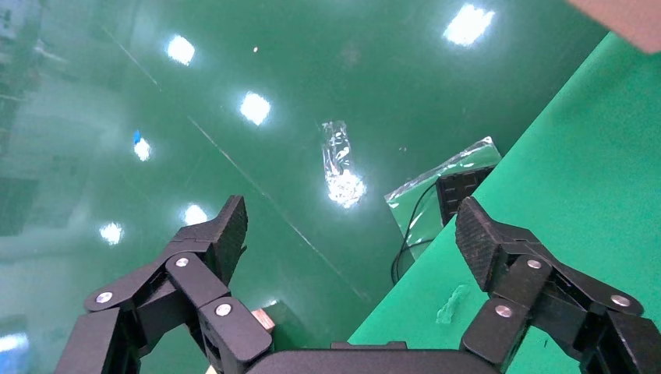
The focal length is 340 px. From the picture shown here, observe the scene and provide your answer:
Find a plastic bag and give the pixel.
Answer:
(425,183)

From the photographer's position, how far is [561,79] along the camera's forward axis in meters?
0.261

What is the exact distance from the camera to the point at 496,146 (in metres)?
0.285

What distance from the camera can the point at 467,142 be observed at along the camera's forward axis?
0.298 meters
